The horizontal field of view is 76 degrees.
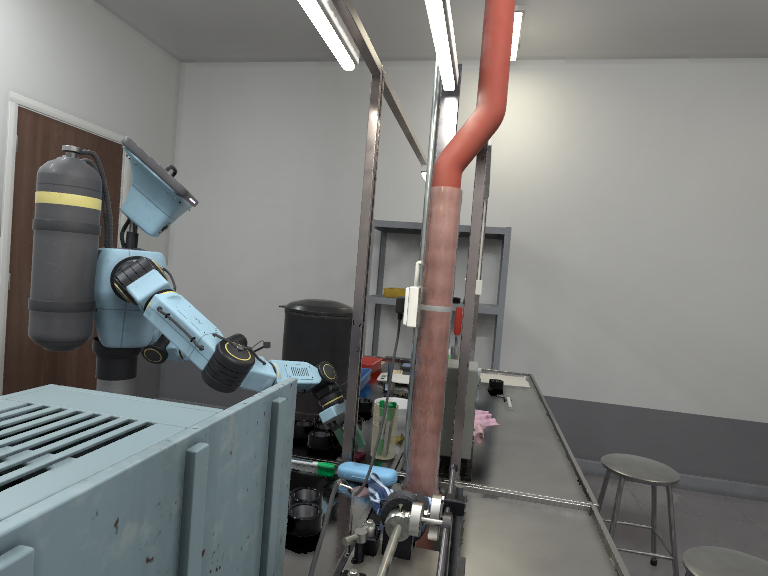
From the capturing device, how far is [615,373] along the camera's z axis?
3.288m

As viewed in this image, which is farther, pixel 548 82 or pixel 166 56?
pixel 166 56

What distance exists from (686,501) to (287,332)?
2849 mm

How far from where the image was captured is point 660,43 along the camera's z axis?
3008mm

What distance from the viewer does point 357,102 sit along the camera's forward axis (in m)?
3.617

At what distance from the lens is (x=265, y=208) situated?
3.777 m

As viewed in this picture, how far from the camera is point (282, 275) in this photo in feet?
12.328

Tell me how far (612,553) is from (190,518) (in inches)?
33.43

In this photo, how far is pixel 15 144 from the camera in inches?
102.65

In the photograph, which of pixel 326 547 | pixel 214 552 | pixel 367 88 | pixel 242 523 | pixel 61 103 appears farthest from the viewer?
pixel 367 88

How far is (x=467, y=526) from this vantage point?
99.5cm

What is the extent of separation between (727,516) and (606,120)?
254.6 cm

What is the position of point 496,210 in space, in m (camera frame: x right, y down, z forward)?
(0.789, -0.544, 3.428)

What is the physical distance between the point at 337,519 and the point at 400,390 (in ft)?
3.729

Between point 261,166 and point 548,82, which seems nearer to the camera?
point 548,82

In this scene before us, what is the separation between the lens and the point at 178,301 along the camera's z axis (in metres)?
1.173

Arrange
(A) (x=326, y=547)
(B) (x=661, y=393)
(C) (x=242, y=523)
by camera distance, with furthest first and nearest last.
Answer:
(B) (x=661, y=393), (A) (x=326, y=547), (C) (x=242, y=523)

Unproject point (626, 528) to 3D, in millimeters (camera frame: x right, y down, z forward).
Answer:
(1297, 1286, 2614)

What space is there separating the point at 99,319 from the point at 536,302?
276.1 centimetres

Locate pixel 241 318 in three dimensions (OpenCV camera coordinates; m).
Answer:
(-1.117, 0.239, 3.832)

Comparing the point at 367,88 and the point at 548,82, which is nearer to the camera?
the point at 548,82

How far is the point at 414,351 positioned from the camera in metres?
1.209

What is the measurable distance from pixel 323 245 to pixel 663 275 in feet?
7.731
